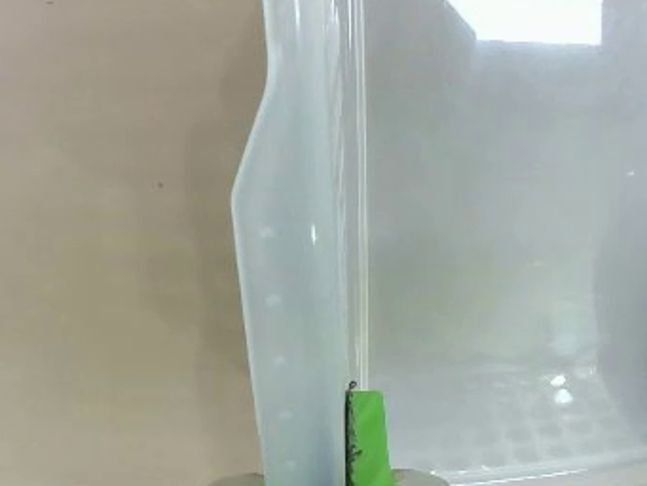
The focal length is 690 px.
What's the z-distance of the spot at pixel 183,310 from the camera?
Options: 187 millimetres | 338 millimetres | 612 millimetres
187 millimetres
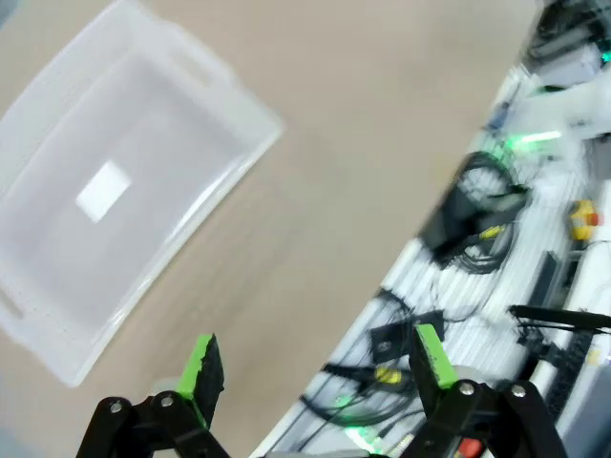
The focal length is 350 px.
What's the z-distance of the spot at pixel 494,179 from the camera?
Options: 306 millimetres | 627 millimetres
627 millimetres
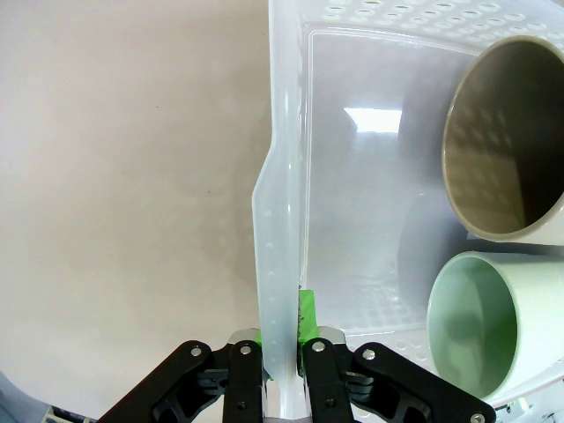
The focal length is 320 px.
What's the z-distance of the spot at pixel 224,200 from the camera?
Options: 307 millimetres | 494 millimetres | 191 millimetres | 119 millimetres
191 millimetres
